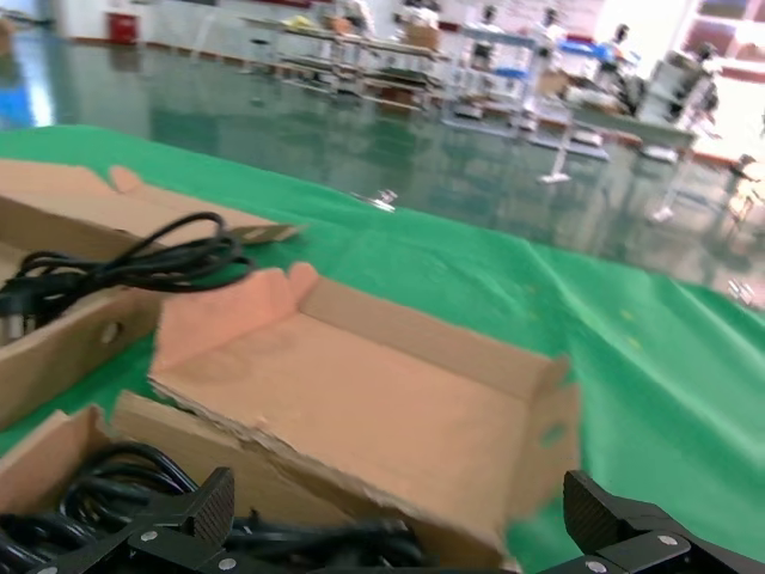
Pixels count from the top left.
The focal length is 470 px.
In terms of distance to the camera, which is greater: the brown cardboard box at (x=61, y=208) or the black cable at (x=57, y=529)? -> the brown cardboard box
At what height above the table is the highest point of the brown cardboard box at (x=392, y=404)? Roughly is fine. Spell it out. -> twenty-one millimetres
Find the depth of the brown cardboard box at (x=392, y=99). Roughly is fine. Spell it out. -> five thousand three hundred thirty-three millimetres
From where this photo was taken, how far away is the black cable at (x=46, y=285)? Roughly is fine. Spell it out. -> three hundred forty-four millimetres
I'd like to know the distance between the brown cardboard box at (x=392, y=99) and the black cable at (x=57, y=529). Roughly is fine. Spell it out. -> five thousand six hundred nine millimetres
